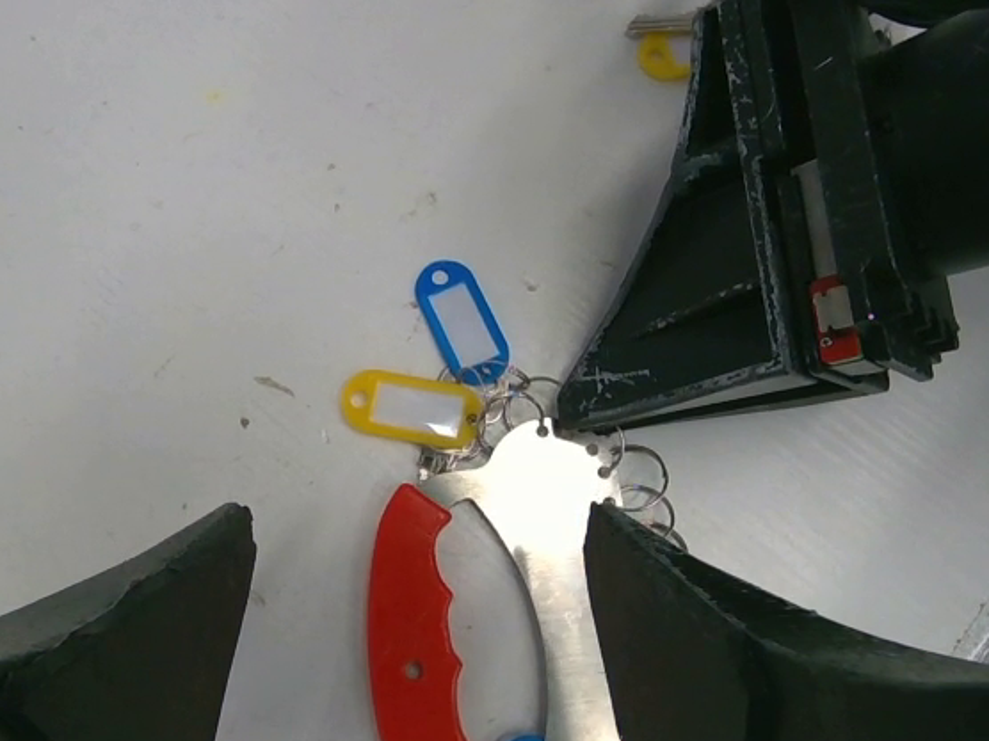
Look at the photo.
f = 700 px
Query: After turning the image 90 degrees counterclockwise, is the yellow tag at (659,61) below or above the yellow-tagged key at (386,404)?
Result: above
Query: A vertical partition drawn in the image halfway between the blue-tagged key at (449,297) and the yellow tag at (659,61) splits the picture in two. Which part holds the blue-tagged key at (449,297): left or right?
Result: left
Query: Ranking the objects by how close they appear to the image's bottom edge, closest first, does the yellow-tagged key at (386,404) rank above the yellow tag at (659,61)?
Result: yes
